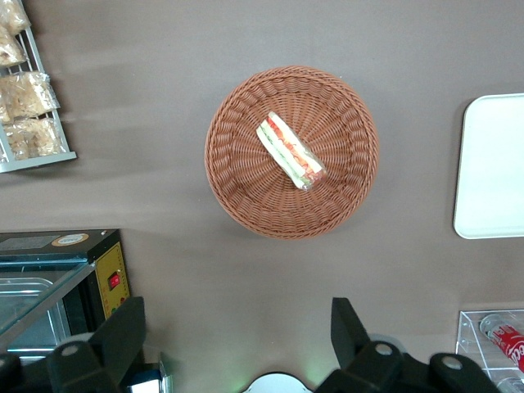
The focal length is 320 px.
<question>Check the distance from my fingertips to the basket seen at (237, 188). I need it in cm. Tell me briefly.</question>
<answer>44.0 cm from the fingertips.</answer>
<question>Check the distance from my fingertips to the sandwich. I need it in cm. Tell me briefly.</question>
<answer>35.5 cm from the fingertips.</answer>
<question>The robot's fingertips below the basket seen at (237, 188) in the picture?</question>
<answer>Yes.</answer>
